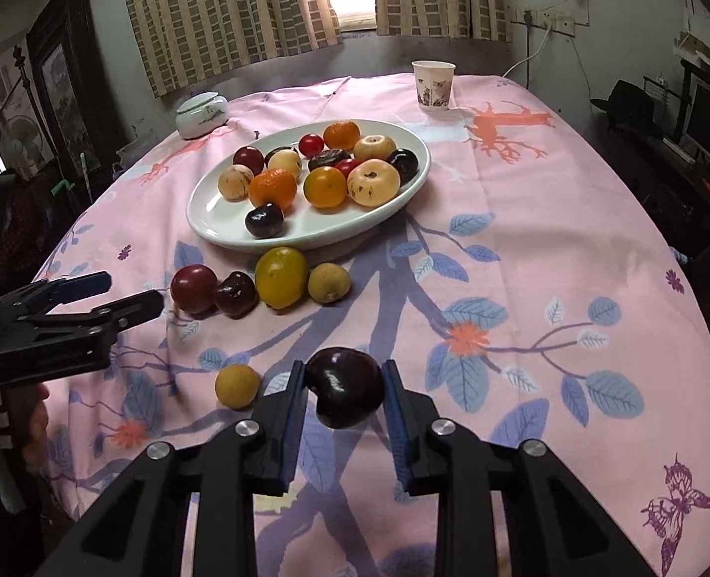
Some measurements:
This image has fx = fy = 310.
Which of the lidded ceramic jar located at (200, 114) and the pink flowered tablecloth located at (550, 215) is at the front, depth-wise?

pink flowered tablecloth

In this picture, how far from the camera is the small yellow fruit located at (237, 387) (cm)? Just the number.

15.8

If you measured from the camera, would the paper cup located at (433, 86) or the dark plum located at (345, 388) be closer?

dark plum

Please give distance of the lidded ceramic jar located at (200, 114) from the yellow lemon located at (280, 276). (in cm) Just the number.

59.1

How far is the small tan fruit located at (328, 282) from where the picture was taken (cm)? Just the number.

20.0

